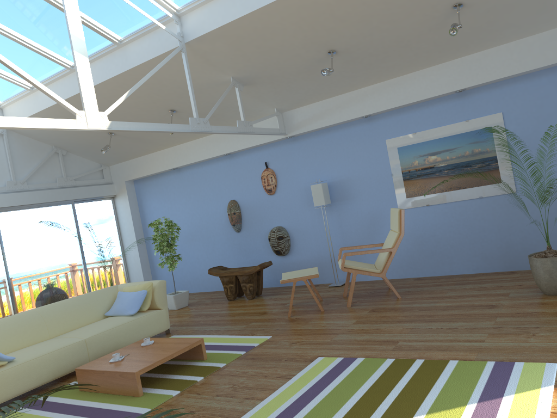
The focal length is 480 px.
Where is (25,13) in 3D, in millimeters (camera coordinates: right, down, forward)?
(-2867, -2215, 5463)

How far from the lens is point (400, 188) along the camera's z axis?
6.30 meters

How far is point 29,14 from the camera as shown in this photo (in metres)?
5.48

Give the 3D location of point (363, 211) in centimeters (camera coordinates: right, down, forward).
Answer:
(116, 4, 663)

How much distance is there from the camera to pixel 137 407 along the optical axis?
11.7 feet

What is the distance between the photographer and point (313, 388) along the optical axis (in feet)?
10.8

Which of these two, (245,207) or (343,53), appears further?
(245,207)

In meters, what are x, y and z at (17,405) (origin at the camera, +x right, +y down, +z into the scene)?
(-0.75, 0.57, 1.39)

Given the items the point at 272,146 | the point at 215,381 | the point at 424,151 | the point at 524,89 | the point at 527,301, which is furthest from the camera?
the point at 272,146

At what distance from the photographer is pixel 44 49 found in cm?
611

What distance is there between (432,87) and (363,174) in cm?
145

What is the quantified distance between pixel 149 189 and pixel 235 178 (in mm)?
2015

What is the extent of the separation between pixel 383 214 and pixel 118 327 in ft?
11.8

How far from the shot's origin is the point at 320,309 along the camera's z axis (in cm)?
558

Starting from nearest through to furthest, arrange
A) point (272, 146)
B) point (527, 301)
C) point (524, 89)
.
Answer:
1. point (527, 301)
2. point (524, 89)
3. point (272, 146)

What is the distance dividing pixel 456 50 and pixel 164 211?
5.54 meters

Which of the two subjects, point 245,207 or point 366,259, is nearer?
point 366,259

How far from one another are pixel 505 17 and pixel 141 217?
6.76 metres

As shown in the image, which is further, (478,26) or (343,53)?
(343,53)

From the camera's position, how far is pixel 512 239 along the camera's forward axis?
5.65 metres

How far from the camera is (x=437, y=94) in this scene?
18.8ft

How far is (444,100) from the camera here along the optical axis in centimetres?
589

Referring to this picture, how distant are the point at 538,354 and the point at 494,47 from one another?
3548mm
